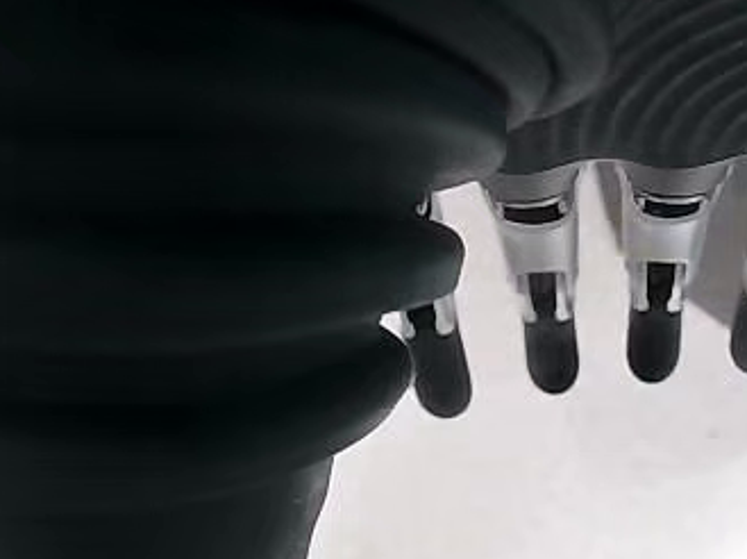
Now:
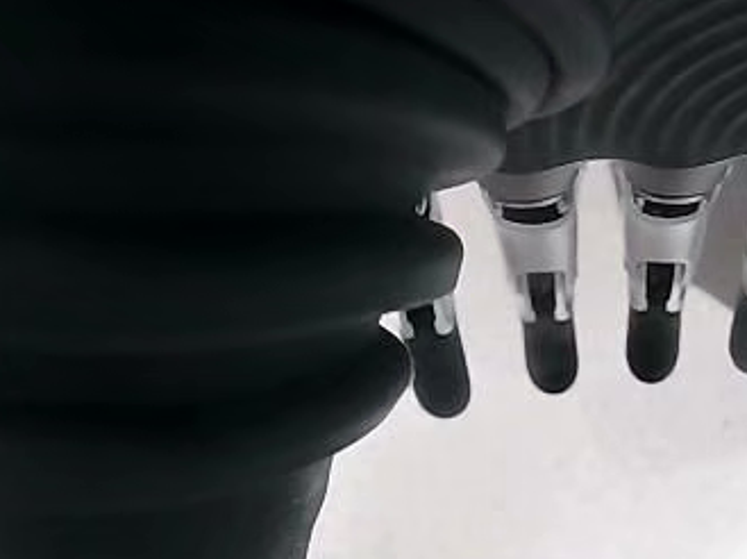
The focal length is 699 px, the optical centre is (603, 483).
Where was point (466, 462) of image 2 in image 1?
[448, 472]
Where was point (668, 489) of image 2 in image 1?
[652, 500]
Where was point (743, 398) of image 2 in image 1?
[728, 409]
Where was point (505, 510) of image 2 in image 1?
[487, 520]
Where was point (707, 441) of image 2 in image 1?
[691, 452]
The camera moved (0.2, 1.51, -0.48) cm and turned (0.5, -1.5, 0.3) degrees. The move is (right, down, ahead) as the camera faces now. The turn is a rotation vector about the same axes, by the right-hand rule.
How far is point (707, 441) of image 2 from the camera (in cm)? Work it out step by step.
Same point in image 1: (691, 452)
Lens distortion: small
Corrected for the turn = (691, 452) rotated by (-0.5, 1.5, -0.3) degrees = (709, 457)
Shift in y = 457 - 441 = 16 px
Pixels from centre = 457 - 483 = -26 px
Depth = (focal length * move down - pixels from centre * move ahead) / shift = (699 * 1.51 - (-26) * (-0.48)) / 16 = (1055.49 - 12.48) / 16 = 1043.01 / 16 = 65.2 cm
